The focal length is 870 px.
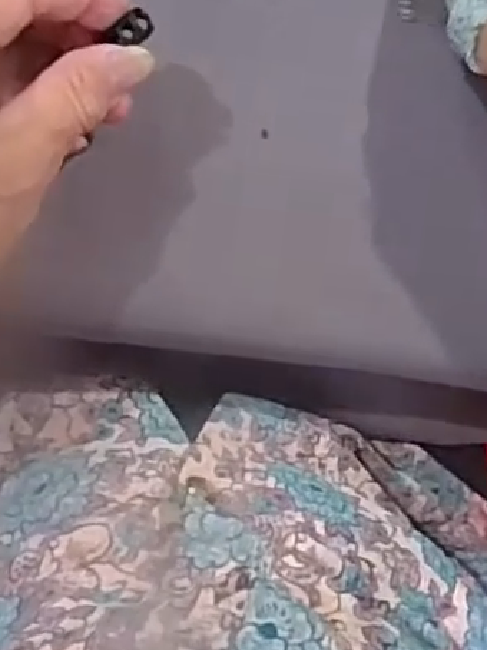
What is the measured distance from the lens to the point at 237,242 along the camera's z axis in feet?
1.029

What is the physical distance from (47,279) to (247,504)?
0.108 meters

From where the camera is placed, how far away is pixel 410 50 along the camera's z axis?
0.331m

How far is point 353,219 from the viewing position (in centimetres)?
32.3

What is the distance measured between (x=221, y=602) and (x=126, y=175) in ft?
0.487

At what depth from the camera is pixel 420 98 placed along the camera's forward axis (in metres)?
0.332

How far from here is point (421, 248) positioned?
1.078 ft

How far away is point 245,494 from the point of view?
320 mm

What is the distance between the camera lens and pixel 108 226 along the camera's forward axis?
0.301 meters

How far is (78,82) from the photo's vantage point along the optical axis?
258 mm

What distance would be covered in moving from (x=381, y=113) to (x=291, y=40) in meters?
0.042

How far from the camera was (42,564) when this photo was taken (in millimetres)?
284

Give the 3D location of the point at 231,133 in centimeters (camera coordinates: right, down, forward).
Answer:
(-0.5, -6.8, 31.3)

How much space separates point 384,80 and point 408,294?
8.0 cm

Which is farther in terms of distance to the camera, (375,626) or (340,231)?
(340,231)

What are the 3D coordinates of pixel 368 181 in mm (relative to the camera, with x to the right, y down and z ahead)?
(46, -53, 325)

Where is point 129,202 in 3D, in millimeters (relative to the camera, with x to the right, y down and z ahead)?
(-40, -42, 302)

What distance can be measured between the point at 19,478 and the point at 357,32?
20.8 cm

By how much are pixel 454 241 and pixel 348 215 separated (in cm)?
4.3
